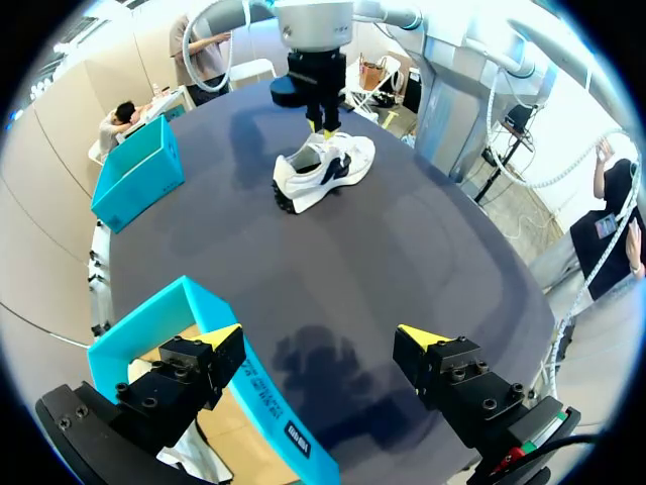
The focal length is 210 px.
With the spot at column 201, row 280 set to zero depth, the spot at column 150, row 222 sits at 7.4 centimeters.
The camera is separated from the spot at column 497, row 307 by 34.2 centimeters.
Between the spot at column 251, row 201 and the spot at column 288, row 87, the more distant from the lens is the spot at column 251, row 201.
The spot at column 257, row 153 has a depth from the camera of 56.3 centimeters.
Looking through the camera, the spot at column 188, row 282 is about 23.6 centimeters away.
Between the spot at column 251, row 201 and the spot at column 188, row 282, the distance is 28.3 centimeters.
